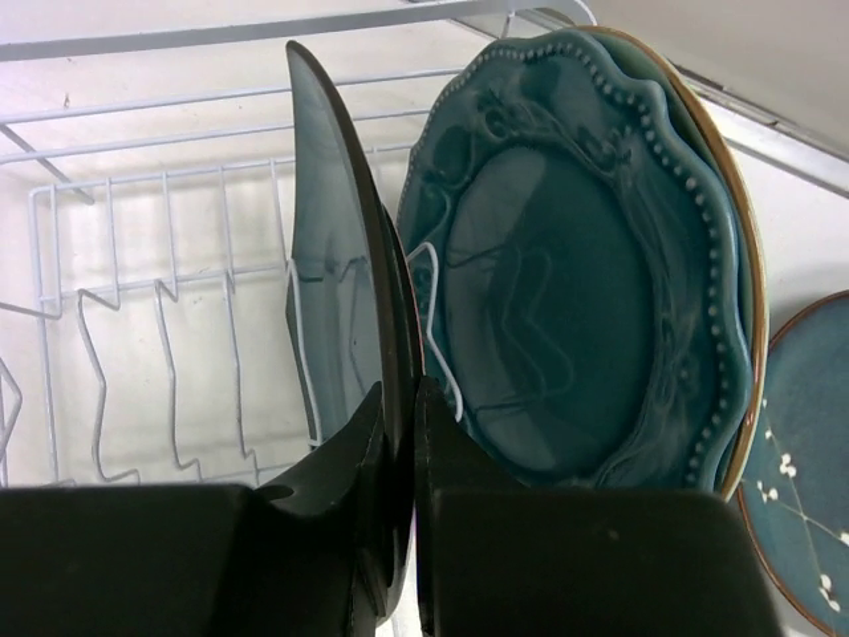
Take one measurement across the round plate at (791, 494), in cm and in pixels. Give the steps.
Real size ≈ 16.9 cm
Edges: (793, 317), (793, 604)
Size in the image = 604 - 317 = 287 px
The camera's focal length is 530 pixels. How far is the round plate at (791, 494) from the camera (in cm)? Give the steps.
Depth = focal length × real size / size in the image = 530 × 16.9 / 287 = 31.2 cm
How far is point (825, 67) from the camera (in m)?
0.327
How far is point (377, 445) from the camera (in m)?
0.097
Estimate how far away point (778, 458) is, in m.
0.321
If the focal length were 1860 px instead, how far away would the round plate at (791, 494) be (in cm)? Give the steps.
Depth = focal length × real size / size in the image = 1860 × 16.9 / 287 = 109.5 cm
